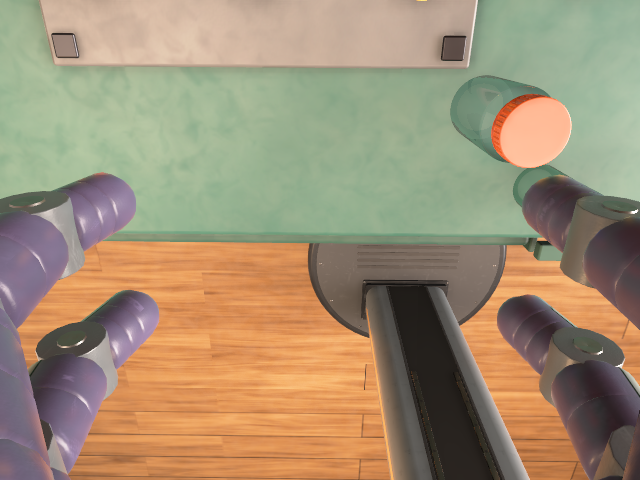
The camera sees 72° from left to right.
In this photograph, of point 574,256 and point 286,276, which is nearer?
point 574,256

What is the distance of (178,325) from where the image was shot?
5.697ft

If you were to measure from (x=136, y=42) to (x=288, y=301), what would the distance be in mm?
1305

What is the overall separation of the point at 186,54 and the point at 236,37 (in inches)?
2.20

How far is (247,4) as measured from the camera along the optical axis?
1.446ft

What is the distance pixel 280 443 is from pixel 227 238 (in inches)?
66.23

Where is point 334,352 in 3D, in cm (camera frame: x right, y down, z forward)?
(5.9, 45.4, 178.5)

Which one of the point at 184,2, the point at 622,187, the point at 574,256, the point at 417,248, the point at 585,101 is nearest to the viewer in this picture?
the point at 574,256

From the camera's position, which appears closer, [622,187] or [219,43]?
[219,43]

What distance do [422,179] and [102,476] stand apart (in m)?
2.306

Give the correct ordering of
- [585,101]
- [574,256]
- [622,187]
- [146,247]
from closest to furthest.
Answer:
1. [574,256]
2. [585,101]
3. [622,187]
4. [146,247]

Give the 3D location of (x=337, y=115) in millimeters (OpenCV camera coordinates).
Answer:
(20, -139, 493)

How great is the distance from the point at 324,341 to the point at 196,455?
0.882m

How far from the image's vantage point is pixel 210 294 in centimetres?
167.4

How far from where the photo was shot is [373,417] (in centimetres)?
193.3

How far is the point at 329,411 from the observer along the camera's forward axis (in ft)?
6.302

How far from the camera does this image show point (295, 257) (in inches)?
63.16

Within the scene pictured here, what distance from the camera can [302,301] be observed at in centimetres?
168.4

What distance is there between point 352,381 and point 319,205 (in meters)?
1.461

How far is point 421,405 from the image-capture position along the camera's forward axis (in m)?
0.897

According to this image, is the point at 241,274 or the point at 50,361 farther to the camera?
the point at 241,274

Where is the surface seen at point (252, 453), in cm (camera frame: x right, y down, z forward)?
(-31.1, 98.4, 203.6)

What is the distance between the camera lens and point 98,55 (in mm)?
462
